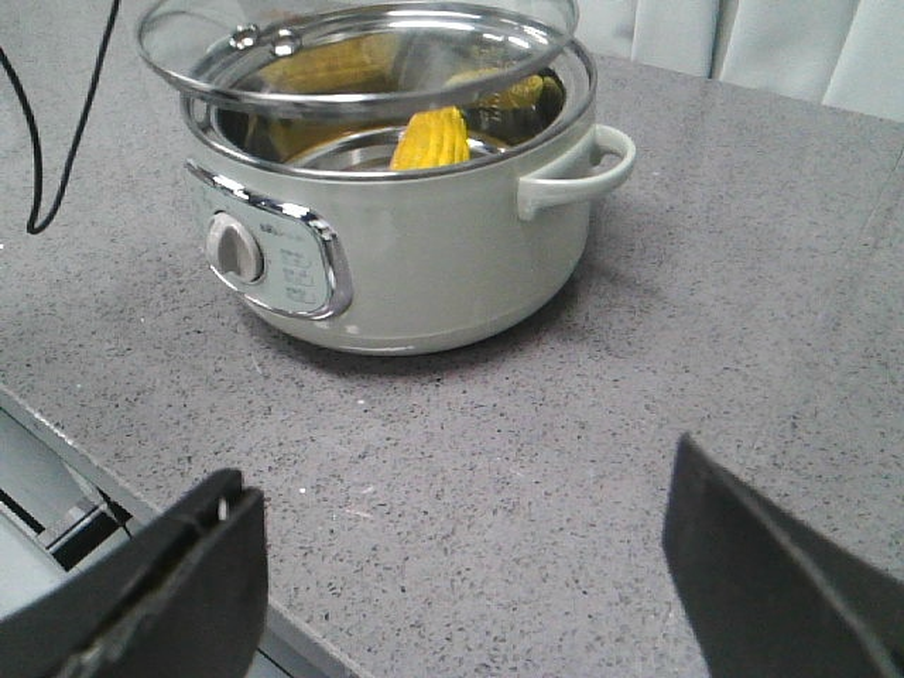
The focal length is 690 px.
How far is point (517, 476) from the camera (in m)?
0.358
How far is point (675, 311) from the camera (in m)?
0.447
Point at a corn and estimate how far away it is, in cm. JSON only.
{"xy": [434, 137], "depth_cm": 44.1}
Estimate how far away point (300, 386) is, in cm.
40.9
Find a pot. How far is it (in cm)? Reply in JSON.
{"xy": [359, 254], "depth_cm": 34.7}
